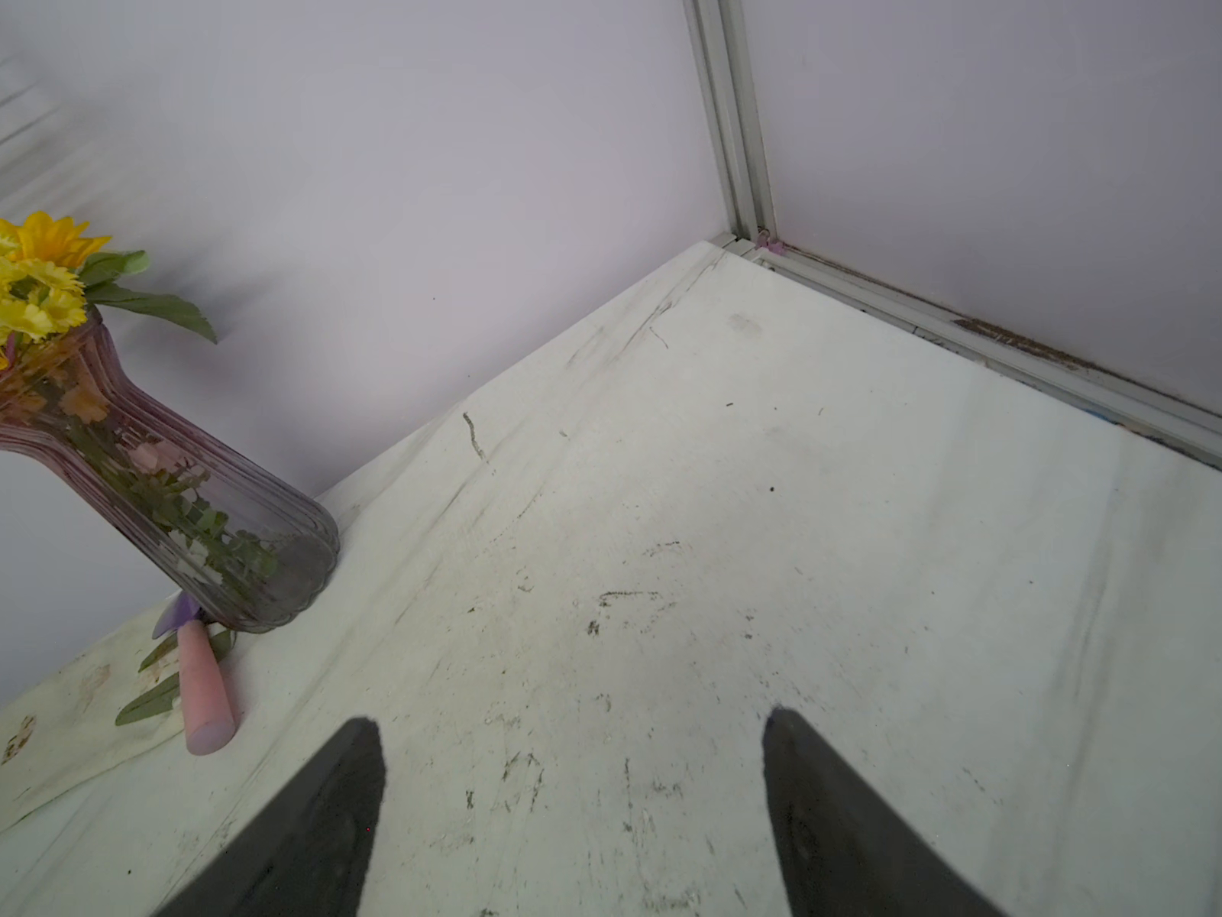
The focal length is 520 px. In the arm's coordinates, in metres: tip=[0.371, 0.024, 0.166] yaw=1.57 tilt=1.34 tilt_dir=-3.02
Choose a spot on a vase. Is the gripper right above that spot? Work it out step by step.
Vase: pixel (240, 539)
Going straight down, the gripper lands at: (745, 894)
Offset right in the image: about -0.273 m
Offset up in the image: about 0.184 m
Image right, in the arm's axes = (cos(yaw), sin(yaw)) = (cos(1.57), sin(1.57)) = (0.001, 1.000)
Image up, in the arm's axes = (-sin(yaw), cos(yaw)) = (-1.000, 0.001)
Move = offset right * image right + offset up * image up = -0.273 * (0.001, 1.000) + 0.184 * (-1.000, 0.001) = (-0.184, -0.273) m
Goal = tip + move = (0.371, 0.024) + (-0.184, -0.273) = (0.187, -0.249) m
Distance to move = sqrt((-0.184)^2 + (-0.273)^2) = 0.329 m
Lined up (within 0.02 m)? 0.329 >= 0.02, so no
